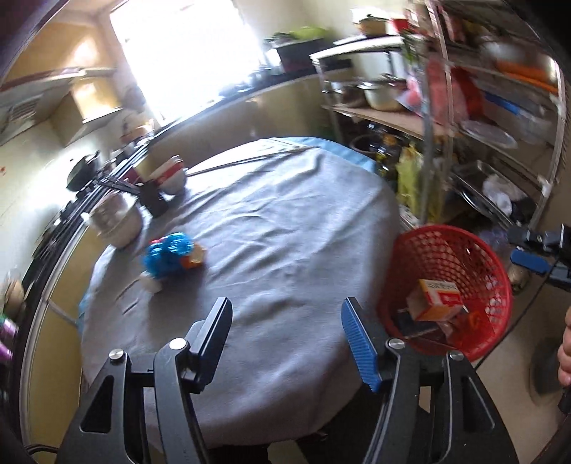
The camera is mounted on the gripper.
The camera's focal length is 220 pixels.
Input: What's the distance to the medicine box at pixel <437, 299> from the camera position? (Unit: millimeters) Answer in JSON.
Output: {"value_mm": 248}
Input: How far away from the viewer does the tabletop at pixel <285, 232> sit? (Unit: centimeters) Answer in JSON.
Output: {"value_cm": 35}
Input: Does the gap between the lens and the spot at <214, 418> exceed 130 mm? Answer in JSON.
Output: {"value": true}
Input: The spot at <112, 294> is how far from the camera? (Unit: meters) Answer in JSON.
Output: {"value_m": 0.40}
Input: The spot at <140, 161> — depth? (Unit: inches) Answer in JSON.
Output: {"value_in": 47}
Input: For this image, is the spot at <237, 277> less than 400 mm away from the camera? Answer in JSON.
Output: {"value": true}
